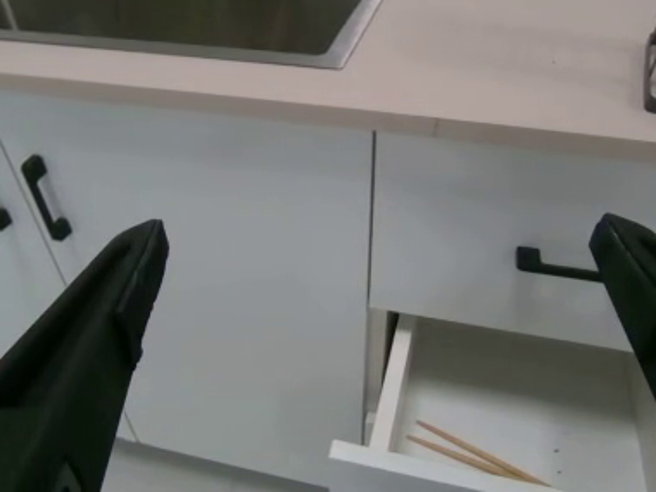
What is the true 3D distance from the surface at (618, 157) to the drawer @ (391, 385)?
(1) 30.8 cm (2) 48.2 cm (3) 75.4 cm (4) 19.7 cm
(1)
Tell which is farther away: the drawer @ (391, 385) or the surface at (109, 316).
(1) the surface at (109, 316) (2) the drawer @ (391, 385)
(2)
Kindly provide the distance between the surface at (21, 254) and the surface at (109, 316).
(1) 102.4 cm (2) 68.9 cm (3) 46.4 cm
(2)
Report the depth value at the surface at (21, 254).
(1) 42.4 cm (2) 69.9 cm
(2)
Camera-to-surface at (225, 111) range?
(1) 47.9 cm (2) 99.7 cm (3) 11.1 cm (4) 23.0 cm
(1)
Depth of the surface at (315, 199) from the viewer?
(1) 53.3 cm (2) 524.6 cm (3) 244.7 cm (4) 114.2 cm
(1)
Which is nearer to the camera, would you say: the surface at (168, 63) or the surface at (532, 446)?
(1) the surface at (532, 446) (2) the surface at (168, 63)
(2)
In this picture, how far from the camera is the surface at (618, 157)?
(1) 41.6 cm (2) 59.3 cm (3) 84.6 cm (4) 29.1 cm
(1)
